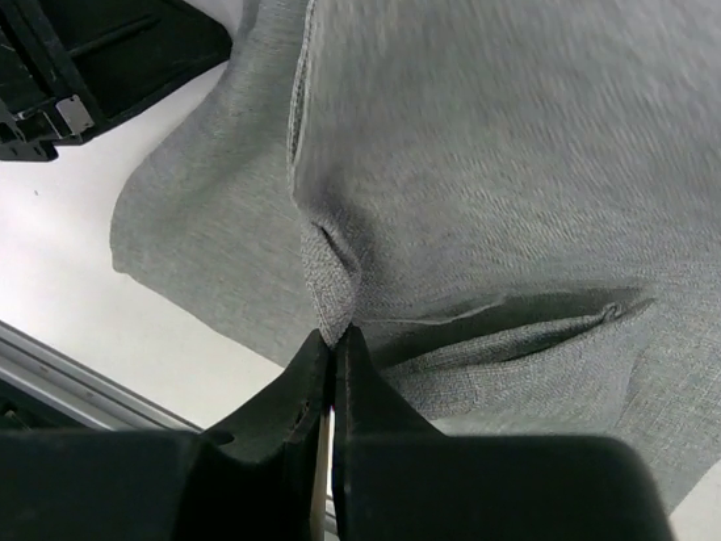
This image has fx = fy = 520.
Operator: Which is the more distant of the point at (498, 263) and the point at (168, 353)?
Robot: the point at (168, 353)
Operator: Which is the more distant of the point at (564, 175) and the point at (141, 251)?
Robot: the point at (141, 251)
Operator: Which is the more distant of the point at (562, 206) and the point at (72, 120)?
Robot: the point at (562, 206)
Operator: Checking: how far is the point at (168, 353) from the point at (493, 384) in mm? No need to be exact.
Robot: 193 millimeters
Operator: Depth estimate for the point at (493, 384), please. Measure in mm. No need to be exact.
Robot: 202 millimeters
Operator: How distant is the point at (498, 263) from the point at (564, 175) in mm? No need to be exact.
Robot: 39 millimeters
